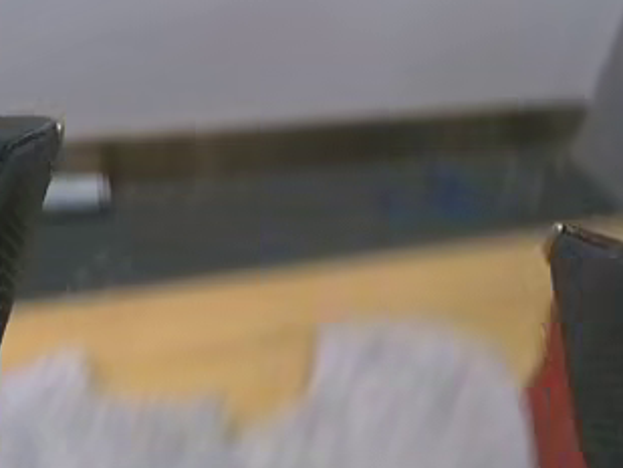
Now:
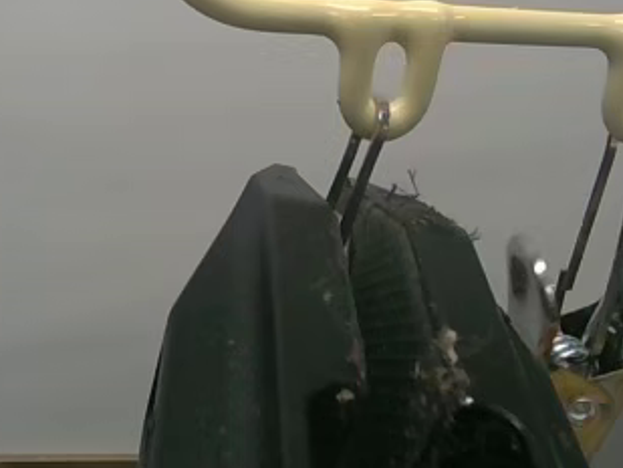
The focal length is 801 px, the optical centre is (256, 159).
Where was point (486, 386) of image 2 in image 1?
on the gripper
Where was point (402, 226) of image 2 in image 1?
on the gripper
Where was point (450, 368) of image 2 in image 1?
on the gripper
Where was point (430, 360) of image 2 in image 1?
on the gripper
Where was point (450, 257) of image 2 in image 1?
on the gripper
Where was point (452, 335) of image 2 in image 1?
on the gripper
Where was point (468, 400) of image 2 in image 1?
on the gripper
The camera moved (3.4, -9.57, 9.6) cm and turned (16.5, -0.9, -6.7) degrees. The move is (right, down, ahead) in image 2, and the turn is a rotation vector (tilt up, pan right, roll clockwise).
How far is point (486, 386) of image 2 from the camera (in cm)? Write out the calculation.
Same point in image 1: it moves with the camera, so can't triangulate
Depth by eye ~ 6.6 cm
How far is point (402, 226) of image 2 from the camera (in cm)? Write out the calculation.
Same point in image 1: it moves with the camera, so can't triangulate
Depth by eye ~ 8.4 cm
